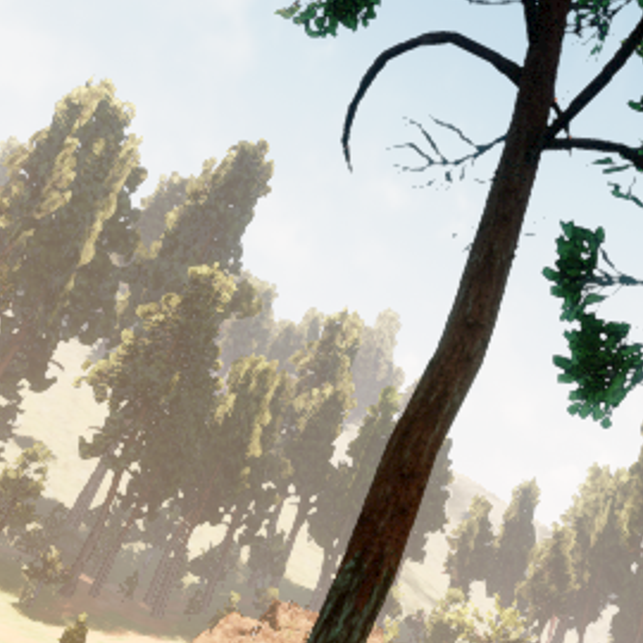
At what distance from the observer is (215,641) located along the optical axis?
61152mm

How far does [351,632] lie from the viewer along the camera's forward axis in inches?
301

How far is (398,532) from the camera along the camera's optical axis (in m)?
7.90

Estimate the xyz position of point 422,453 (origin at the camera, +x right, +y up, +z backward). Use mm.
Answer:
(1147, -1368, -8102)

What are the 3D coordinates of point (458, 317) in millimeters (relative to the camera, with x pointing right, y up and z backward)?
(1616, 60, -8494)

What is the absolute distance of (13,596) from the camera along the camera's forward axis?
7694 centimetres

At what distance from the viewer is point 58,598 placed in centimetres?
8140

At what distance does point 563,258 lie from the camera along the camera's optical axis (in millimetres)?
10193

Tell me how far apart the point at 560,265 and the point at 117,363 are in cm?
7661

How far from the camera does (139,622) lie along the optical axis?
87320 millimetres

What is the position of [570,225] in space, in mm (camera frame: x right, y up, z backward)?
(3500, 1350, -10027)

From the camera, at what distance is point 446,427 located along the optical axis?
825 cm

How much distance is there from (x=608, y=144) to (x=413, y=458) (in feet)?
15.8

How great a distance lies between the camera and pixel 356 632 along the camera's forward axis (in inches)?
302

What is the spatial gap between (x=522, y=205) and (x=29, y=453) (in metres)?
79.1
